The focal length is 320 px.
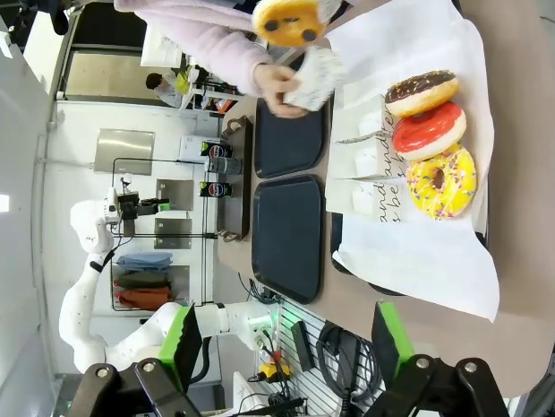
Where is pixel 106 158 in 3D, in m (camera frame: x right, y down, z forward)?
(-2.161, -0.647, 3.694)

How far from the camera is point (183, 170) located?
4.097 m

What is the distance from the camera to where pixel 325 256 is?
1.987 feet

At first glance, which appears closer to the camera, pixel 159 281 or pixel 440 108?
pixel 440 108

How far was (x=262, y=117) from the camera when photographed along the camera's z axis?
90.8 centimetres

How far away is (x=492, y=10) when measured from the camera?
285mm

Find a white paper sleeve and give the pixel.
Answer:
(313, 74)

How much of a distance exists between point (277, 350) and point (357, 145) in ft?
2.788

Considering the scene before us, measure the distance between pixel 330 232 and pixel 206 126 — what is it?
394.1 centimetres

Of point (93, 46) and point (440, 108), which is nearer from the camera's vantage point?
point (440, 108)

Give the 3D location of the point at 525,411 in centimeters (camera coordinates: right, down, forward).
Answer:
(30.9, 24.8, 25.6)

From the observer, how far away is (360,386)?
68.3cm

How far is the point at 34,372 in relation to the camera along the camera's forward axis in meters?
2.646

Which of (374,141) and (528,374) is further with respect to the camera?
(374,141)

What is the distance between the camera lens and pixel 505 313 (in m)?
0.280

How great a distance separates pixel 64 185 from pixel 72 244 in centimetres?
75.3

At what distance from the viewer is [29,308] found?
2815mm

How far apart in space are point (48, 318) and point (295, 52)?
170.63 inches
